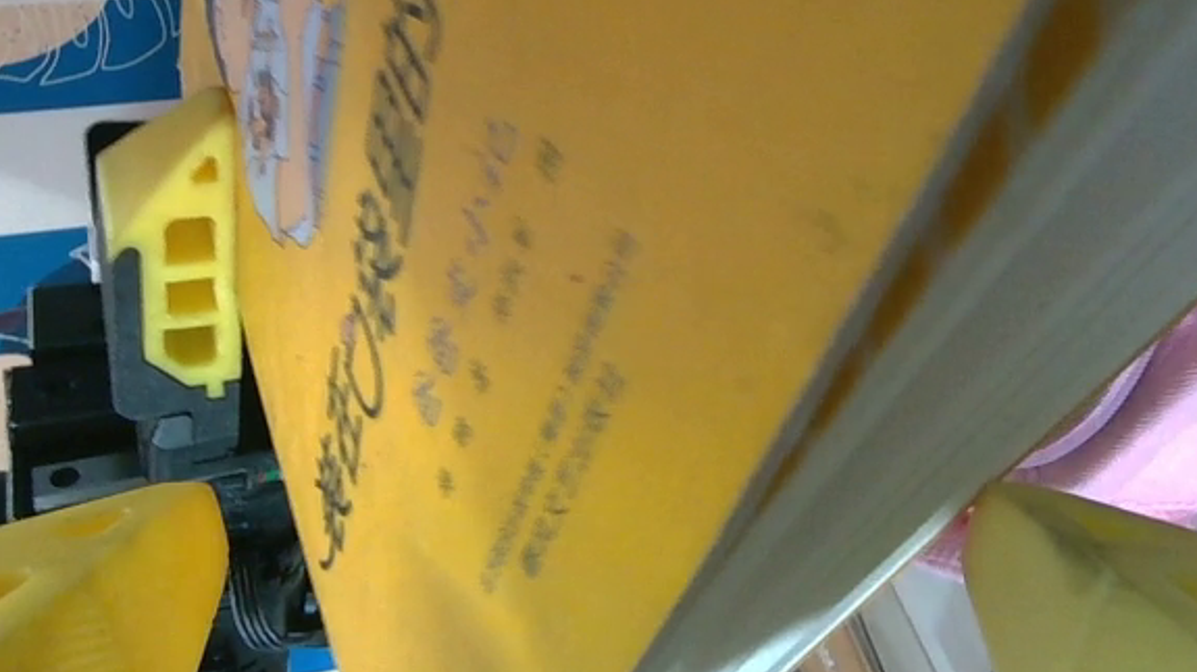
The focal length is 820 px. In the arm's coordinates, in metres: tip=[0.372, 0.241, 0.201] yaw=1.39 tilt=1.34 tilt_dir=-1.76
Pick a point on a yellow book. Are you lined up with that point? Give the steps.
Yellow book: at (608, 150)
Going straight down, the gripper lands at: (594, 525)
Gap right in the picture ~ 0.013 m
Gap up in the picture ~ 0.051 m
Picture right, in the arm's axes = (cos(yaw), sin(yaw)) = (cos(1.39), sin(1.39)) = (0.180, 0.984)
Picture up, in the arm's axes = (-sin(yaw), cos(yaw)) = (-0.984, 0.180)
Move = gap right * picture right + gap up * picture up = 0.013 * (0.180, 0.984) + 0.051 * (-0.984, 0.180) = (-0.048, 0.022) m
Goal = tip + move = (0.372, 0.241) + (-0.048, 0.022) = (0.324, 0.263) m
Distance to move = sqrt((-0.048)**2 + 0.022**2) = 0.053 m
Lined up (within 0.02 m)? 0.053 >= 0.02, so no
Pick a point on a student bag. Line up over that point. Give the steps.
Student bag: at (1170, 400)
Going straight down, the gripper lands at: (594, 525)
Gap right in the picture ~ -0.067 m, after correcting for the viewing angle (in raw pixels, the point is right of the landing spot)
Gap up in the picture ~ -0.062 m, after correcting for the viewing angle (in raw pixels, the point is above the landing spot)
Picture right, in the arm's axes = (cos(yaw), sin(yaw)) = (cos(1.39), sin(1.39)) = (0.180, 0.984)
Picture up, in the arm's axes = (-sin(yaw), cos(yaw)) = (-0.984, 0.180)
Move = gap right * picture right + gap up * picture up = -0.067 * (0.180, 0.984) + (-0.062) * (-0.984, 0.180) = (0.049, -0.077) m
Goal = tip + move = (0.372, 0.241) + (0.049, -0.077) = (0.421, 0.164) m
Distance to move = sqrt(0.049**2 + (-0.077)**2) = 0.091 m
Lined up to begin with (within 0.02 m)? 0.091 >= 0.02, so no
